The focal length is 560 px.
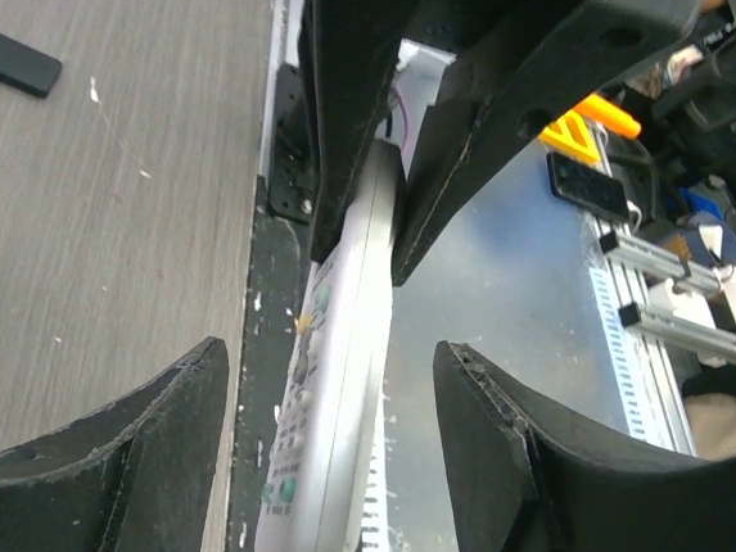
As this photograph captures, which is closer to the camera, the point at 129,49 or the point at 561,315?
the point at 129,49

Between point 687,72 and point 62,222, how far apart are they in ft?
9.72

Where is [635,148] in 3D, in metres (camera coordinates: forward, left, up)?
(2.810, -1.332, 0.638)

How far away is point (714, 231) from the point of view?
8.387ft

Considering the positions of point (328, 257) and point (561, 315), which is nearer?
point (328, 257)

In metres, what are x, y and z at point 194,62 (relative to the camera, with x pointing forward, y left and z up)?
(0.544, 0.172, 0.212)

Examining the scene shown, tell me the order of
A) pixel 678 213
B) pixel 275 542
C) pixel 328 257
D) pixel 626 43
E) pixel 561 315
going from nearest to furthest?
pixel 626 43, pixel 275 542, pixel 328 257, pixel 561 315, pixel 678 213

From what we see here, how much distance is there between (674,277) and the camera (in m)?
0.84

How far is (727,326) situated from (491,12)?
91.6cm

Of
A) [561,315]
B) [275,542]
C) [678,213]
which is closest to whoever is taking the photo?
[275,542]

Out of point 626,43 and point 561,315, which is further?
point 561,315

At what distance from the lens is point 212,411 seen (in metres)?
0.12

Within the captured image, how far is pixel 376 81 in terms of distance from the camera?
128 mm

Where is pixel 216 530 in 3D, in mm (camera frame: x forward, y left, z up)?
(364, 101, -170)

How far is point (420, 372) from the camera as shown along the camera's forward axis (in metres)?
0.52

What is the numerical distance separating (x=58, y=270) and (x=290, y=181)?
222 mm

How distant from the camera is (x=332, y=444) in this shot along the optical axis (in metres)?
0.14

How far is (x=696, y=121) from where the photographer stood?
2.55m

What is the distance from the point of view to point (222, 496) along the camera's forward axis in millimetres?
377

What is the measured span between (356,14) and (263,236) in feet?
1.28

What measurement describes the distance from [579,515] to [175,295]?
1.316ft

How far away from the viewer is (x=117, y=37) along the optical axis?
507 mm

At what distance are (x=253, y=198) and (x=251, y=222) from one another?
2.7 cm
